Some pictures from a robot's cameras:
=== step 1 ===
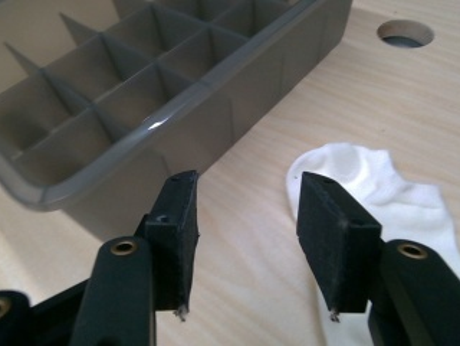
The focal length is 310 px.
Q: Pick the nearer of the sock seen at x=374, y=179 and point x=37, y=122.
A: The sock seen at x=374, y=179 is in front.
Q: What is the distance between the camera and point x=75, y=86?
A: Somewhere near 10.6 inches.
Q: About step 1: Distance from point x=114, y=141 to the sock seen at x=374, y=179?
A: I'd say 7.2 inches.
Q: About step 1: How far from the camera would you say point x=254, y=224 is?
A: Around 8.0 inches.
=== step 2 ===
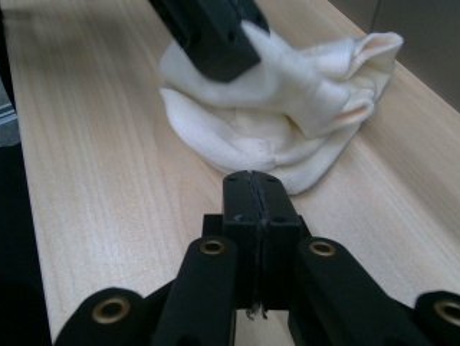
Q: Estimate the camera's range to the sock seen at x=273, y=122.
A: 5.1 inches.
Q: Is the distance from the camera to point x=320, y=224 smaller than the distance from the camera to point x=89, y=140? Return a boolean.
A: True
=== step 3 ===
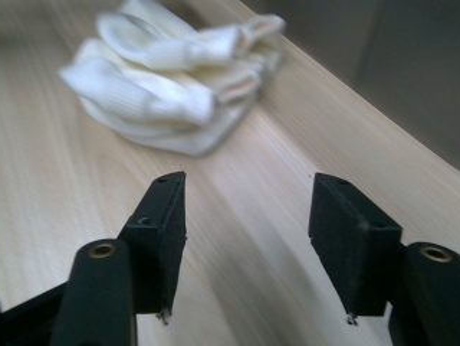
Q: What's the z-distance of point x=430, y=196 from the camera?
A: It's roughly 5.3 inches from the lens.
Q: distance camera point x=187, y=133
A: It's 5.8 inches away.
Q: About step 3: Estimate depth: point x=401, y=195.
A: Maybe 5.3 inches.
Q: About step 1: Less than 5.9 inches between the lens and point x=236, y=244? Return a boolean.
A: False
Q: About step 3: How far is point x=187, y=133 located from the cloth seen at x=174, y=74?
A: About 1.1 inches, straight-line.
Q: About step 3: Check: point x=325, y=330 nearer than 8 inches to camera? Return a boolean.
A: True
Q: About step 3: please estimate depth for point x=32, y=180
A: The camera is 5.9 inches from point x=32, y=180.
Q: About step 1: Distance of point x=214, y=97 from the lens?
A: Estimated at 7.3 inches.
